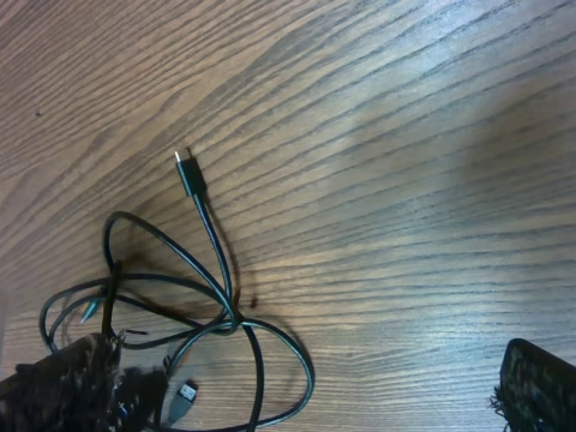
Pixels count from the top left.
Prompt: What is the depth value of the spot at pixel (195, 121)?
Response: Around 0.245 metres.

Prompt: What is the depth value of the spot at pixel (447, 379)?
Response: Around 0.229 metres.

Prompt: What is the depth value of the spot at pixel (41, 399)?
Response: Around 0.071 metres.

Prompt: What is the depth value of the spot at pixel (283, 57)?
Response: Around 0.207 metres.

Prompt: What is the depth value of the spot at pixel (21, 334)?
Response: Around 0.434 metres.

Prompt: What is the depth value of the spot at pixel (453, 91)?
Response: Around 0.176 metres.

